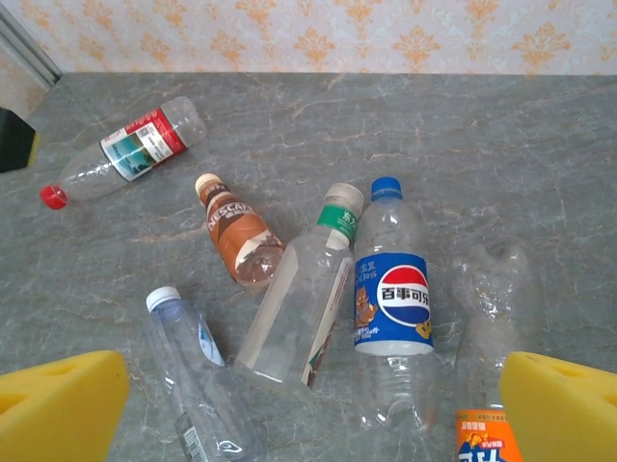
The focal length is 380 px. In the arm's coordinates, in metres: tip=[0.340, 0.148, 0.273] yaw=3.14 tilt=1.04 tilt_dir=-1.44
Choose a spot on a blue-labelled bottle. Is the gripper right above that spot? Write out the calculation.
Blue-labelled bottle: at (395, 355)
Going straight down, the gripper lands at: (383, 437)
Error right in the image ~ 0.018 m
Error up in the image ~ 0.052 m
Image right, in the arm's axes = (cos(yaw), sin(yaw)) = (cos(3.14), sin(3.14)) = (-1.000, 0.002)
Image up, in the arm's axes = (-sin(yaw), cos(yaw)) = (-0.002, -1.000)
Move = error right * image right + error up * image up = 0.018 * (-1.000, 0.002) + 0.052 * (-0.002, -1.000) = (-0.018, -0.052) m
New position = tip + move = (0.340, 0.148) + (-0.018, -0.052) = (0.322, 0.096) m
Distance to move = sqrt((-0.018)**2 + (-0.052)**2) = 0.055 m
Lined up (within 0.02 m)? 0.055 >= 0.02, so no
